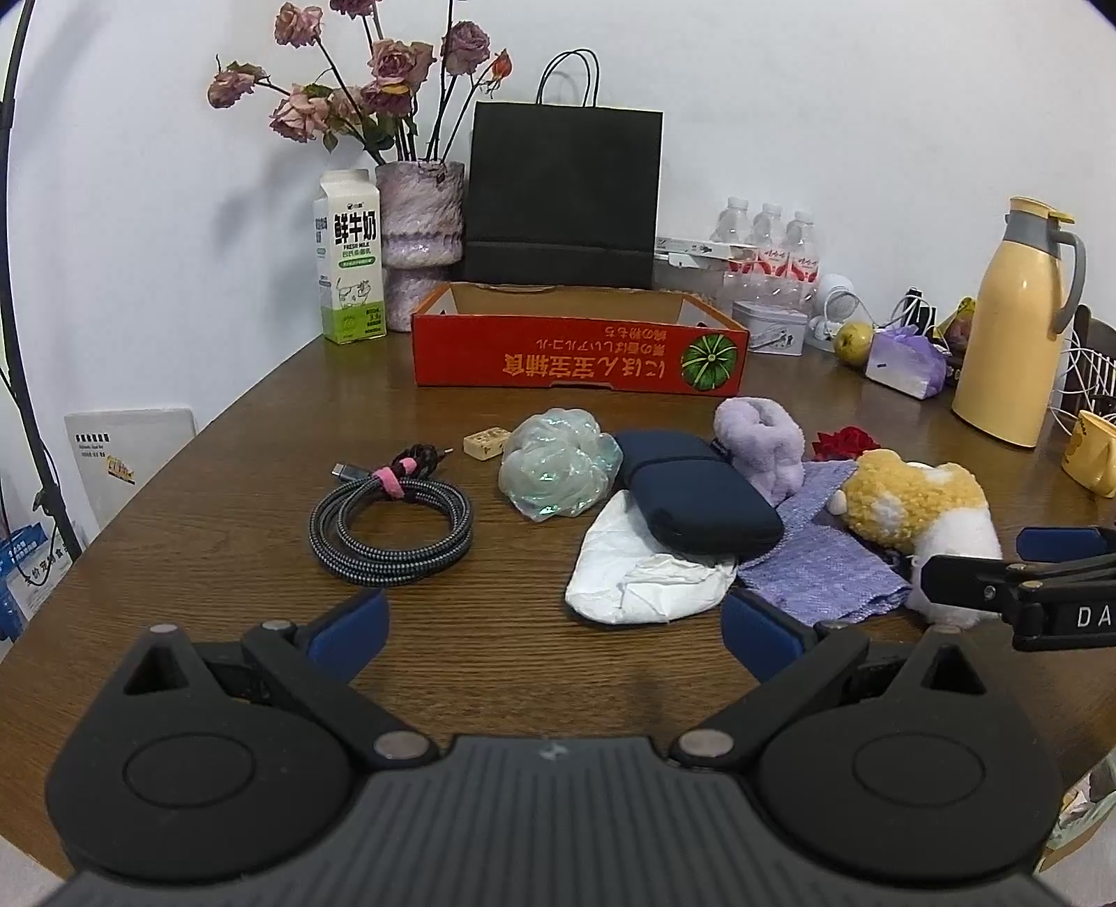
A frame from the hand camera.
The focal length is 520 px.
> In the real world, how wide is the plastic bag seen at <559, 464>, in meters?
0.065 meters
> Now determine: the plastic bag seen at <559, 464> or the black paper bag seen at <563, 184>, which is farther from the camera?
The black paper bag
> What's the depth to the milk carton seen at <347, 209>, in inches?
22.0 inches
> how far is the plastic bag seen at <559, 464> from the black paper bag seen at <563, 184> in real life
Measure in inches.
19.5 inches
